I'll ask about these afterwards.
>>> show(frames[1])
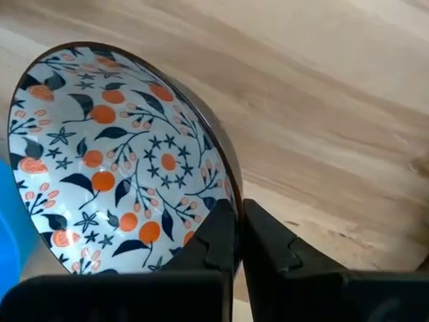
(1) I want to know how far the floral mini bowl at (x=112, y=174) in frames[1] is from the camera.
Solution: In camera coordinates, the floral mini bowl at (x=112, y=174) in frames[1] has a depth of 16.1 centimetres.
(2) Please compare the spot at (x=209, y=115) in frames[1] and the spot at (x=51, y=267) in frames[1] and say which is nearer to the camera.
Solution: In the depth comparison of the spot at (x=209, y=115) in frames[1] and the spot at (x=51, y=267) in frames[1], the closer one is the spot at (x=209, y=115) in frames[1].
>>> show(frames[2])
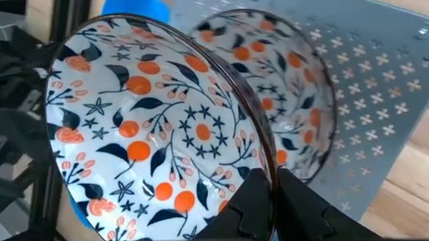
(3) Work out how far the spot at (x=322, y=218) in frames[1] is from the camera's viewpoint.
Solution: The estimated depth of the spot at (x=322, y=218) in frames[1] from the camera is 21.1 centimetres.
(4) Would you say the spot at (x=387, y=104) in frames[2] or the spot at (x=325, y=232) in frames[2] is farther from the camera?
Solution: Of the spot at (x=387, y=104) in frames[2] and the spot at (x=325, y=232) in frames[2], the one farther from the camera is the spot at (x=387, y=104) in frames[2].
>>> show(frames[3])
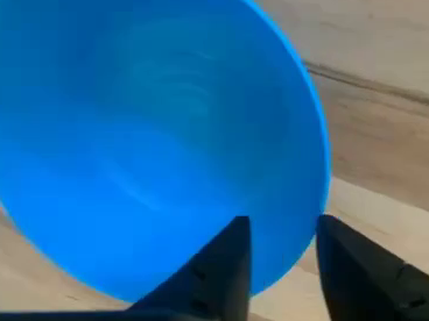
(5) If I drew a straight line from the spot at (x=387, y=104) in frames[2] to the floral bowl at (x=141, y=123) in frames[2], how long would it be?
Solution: Going straight from the spot at (x=387, y=104) in frames[2] to the floral bowl at (x=141, y=123) in frames[2] covers 15.3 centimetres.
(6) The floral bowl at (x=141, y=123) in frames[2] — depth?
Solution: Along the camera's viewing axis, the floral bowl at (x=141, y=123) in frames[2] is 16.1 centimetres out.
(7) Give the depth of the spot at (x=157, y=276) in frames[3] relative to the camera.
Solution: The camera is separated from the spot at (x=157, y=276) in frames[3] by 14.9 centimetres.
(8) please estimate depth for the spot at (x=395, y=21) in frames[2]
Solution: From the lens, the spot at (x=395, y=21) in frames[2] is about 16.8 centimetres away.
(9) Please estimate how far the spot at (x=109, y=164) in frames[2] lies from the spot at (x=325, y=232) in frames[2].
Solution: The 3D distance between the spot at (x=109, y=164) in frames[2] and the spot at (x=325, y=232) in frames[2] comes to 13.3 centimetres.
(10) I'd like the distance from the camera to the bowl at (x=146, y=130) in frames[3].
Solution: Along the camera's viewing axis, the bowl at (x=146, y=130) in frames[3] is 16.1 centimetres out.
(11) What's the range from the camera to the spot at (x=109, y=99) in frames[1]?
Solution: The depth of the spot at (x=109, y=99) in frames[1] is 14.3 centimetres.
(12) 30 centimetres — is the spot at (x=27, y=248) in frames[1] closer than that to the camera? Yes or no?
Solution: yes
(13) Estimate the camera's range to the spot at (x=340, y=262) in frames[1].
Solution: The distance between the lens and the spot at (x=340, y=262) in frames[1] is 22.3 centimetres.
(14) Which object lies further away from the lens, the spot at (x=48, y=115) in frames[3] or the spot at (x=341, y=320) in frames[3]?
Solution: Between the spot at (x=341, y=320) in frames[3] and the spot at (x=48, y=115) in frames[3], the one that lies farther from the camera is the spot at (x=48, y=115) in frames[3].
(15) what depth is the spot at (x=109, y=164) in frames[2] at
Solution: The camera is separated from the spot at (x=109, y=164) in frames[2] by 16.4 centimetres.
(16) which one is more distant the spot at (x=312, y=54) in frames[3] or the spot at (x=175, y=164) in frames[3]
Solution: Of the spot at (x=312, y=54) in frames[3] and the spot at (x=175, y=164) in frames[3], the camera is farther from the spot at (x=175, y=164) in frames[3].
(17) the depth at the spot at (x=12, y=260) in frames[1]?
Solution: The distance from the camera to the spot at (x=12, y=260) in frames[1] comes out to 22.8 centimetres.
